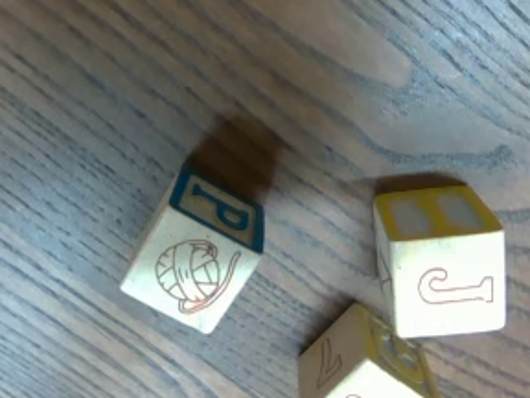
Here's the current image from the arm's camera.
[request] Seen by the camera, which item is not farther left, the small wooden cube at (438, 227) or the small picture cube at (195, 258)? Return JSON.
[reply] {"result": "the small wooden cube"}
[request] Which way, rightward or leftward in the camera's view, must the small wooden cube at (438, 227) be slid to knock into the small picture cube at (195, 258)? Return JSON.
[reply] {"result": "leftward"}
